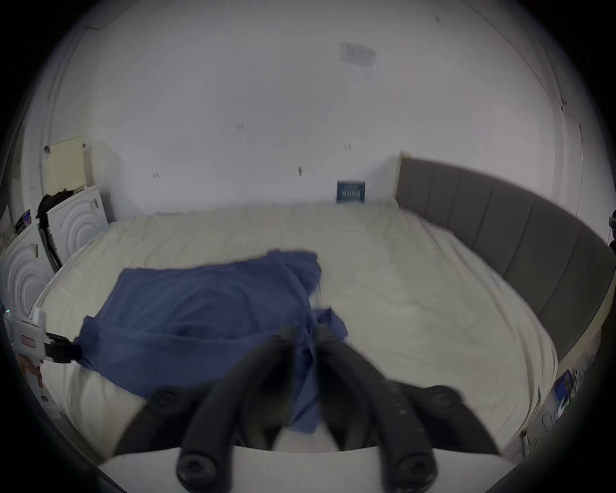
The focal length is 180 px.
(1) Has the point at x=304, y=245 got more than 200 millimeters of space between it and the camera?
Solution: yep
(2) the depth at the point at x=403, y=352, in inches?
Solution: Roughly 9.7 inches from the viewpoint.
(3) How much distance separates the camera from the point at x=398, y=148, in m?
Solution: 0.929 meters.
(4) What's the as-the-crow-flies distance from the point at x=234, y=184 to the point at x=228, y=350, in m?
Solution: About 0.964 meters, straight-line.
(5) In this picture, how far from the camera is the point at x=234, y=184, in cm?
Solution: Looks like 97.8 centimeters.
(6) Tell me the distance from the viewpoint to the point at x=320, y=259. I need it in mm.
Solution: Depth: 477 millimeters.
